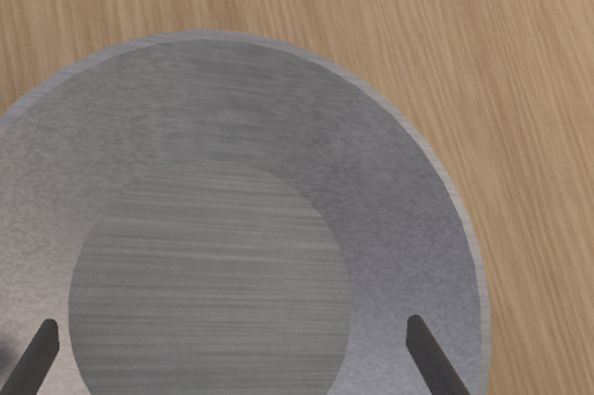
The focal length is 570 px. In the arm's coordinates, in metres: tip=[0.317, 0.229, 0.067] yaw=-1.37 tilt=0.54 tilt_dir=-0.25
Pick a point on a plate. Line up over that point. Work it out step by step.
Plate: at (200, 275)
Going straight down, the gripper lands at: (212, 328)
Offset right in the image ≈ -0.003 m
Offset up in the image ≈ 0.014 m
Image right, in the arm's axes = (cos(yaw), sin(yaw)) = (cos(-1.37), sin(-1.37)) = (0.199, -0.980)
Image up, in the arm's axes = (-sin(yaw), cos(yaw)) = (0.980, 0.199)
Move = offset right * image right + offset up * image up = -0.003 * (0.199, -0.980) + 0.014 * (0.980, 0.199) = (0.013, 0.006) m
New position = tip + move = (0.317, 0.229) + (0.013, 0.006) = (0.330, 0.235) m
Distance to move = sqrt(0.013^2 + 0.006^2) = 0.014 m
Lined up already (within 0.02 m)? 0.014 < 0.02, so yes
